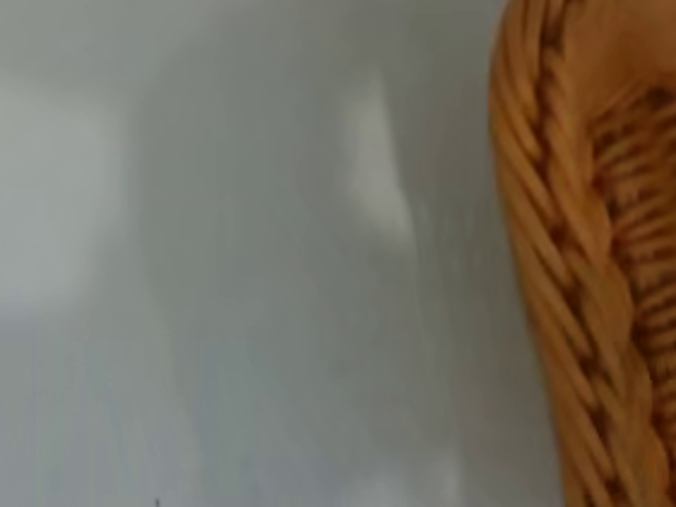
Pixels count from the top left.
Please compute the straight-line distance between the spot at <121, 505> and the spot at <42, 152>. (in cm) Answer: 8.7 cm.
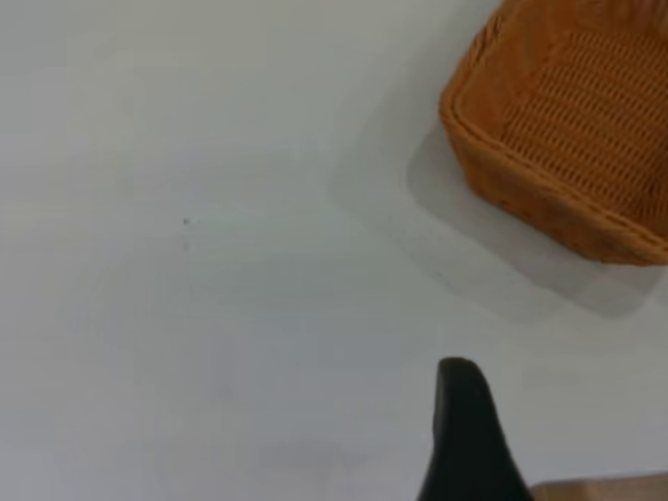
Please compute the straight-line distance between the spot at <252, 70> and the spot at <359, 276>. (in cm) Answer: 21.3 cm.
